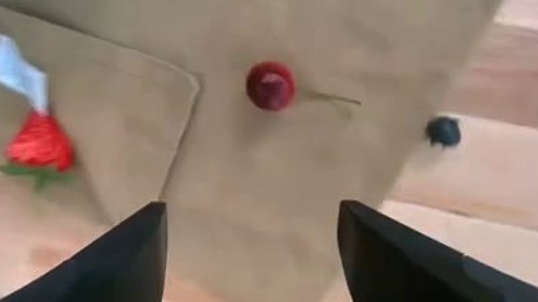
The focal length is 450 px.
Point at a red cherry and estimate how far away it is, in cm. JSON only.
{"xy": [272, 85], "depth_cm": 20.8}
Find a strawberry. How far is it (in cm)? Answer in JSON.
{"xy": [40, 143], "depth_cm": 22.6}
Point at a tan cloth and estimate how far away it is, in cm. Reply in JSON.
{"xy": [345, 21], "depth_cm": 20.8}
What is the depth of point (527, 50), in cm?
20.7
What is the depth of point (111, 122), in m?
0.239
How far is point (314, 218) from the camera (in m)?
0.248
